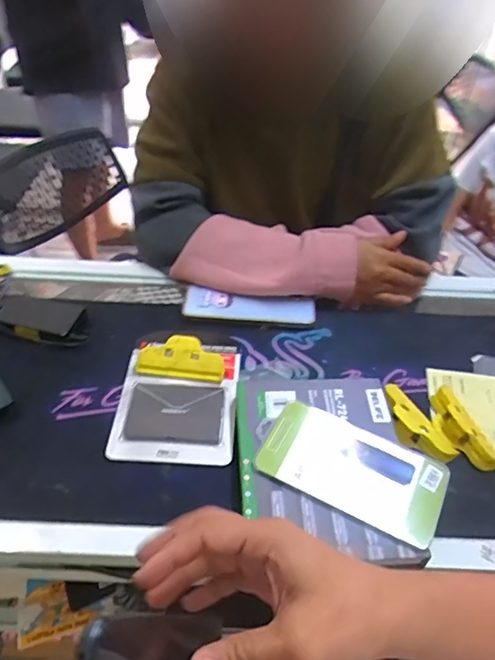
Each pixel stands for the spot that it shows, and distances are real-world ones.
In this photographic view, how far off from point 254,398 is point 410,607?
0.919 ft

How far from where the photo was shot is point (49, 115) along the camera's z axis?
6.230 ft

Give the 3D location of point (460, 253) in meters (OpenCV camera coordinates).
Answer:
(0.666, -0.238, 1.606)

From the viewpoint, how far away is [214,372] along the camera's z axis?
58.8 centimetres

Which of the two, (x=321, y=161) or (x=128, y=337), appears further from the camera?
(x=321, y=161)

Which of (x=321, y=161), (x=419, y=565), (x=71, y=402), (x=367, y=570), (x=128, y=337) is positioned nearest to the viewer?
(x=367, y=570)

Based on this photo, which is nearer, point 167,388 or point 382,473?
point 382,473

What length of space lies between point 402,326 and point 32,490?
19.37 inches

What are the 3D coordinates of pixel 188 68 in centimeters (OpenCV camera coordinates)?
(-8.4, -37.4, 73.4)

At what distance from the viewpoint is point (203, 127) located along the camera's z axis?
2.527 feet

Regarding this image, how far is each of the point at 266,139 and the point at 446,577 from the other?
61.2cm

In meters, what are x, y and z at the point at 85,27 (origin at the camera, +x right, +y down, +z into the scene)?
(-0.528, -0.985, 1.675)

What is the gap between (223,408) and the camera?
0.561 m

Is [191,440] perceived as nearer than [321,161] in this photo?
Yes

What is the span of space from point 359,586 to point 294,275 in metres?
0.437

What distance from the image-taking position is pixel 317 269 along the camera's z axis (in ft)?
2.212

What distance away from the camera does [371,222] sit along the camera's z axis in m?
0.746

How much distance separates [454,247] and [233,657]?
1555 mm

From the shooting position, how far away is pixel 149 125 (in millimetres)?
748

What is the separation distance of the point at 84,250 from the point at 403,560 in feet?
6.616

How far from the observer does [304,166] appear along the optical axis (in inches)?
29.46

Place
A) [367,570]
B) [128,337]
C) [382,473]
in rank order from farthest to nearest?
[128,337], [382,473], [367,570]

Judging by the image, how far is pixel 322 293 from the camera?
2.251ft
